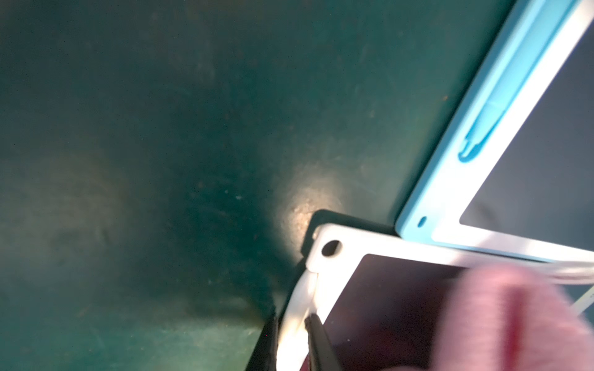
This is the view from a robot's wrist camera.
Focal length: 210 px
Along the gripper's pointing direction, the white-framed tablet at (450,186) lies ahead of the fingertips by 0.7 cm.
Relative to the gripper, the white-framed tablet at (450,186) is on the right.
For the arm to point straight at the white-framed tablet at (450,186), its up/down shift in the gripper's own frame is 5.3 cm up.
